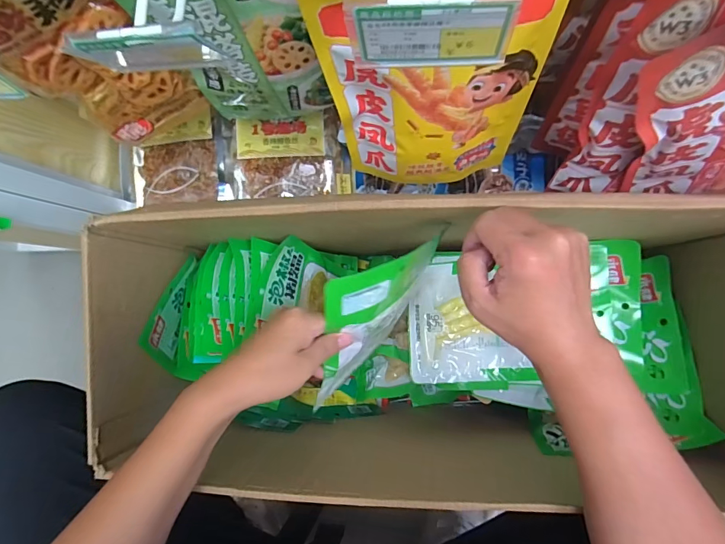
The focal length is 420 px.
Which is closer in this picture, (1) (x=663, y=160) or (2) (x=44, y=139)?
(1) (x=663, y=160)

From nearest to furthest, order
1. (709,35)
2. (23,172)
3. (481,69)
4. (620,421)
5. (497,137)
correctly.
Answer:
1. (709,35)
2. (620,421)
3. (481,69)
4. (497,137)
5. (23,172)

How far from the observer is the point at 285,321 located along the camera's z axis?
0.349 meters

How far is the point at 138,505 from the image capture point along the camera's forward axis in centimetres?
28.6

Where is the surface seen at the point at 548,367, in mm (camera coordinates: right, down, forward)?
(131, 68, 291)

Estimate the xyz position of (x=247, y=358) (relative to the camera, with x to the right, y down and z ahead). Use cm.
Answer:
(-9.4, 7.1, 33.7)

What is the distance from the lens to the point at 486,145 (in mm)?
419

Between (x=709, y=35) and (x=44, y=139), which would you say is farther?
(x=44, y=139)

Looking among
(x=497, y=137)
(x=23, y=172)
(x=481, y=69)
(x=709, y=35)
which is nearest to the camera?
(x=709, y=35)

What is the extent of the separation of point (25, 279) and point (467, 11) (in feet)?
3.473

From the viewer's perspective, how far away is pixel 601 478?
271 mm

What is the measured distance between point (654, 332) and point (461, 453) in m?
0.278

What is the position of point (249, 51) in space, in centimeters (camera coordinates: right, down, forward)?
(-10.2, -19.7, 38.4)

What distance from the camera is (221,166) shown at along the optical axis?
23.84 inches

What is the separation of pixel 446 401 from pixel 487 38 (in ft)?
1.588

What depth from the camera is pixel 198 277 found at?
1.746ft

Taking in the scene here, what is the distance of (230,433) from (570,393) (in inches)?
14.31

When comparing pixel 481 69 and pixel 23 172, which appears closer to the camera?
pixel 481 69

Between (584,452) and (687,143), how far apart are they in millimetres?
233

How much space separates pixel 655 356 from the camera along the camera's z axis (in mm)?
469

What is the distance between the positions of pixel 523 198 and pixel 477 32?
0.492ft

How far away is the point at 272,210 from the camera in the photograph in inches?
13.86

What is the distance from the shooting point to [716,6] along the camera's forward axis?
24.3 centimetres
